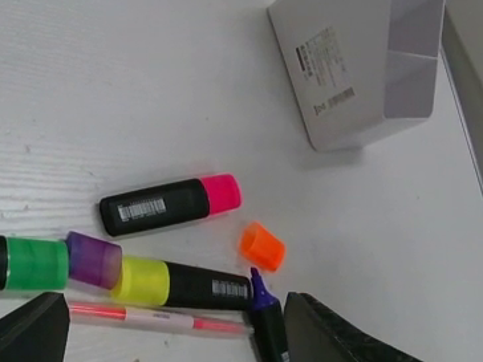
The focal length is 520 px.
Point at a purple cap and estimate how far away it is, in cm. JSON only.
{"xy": [94, 259], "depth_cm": 28.1}
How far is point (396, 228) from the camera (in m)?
0.516
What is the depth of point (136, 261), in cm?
29.6
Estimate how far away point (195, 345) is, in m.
0.327
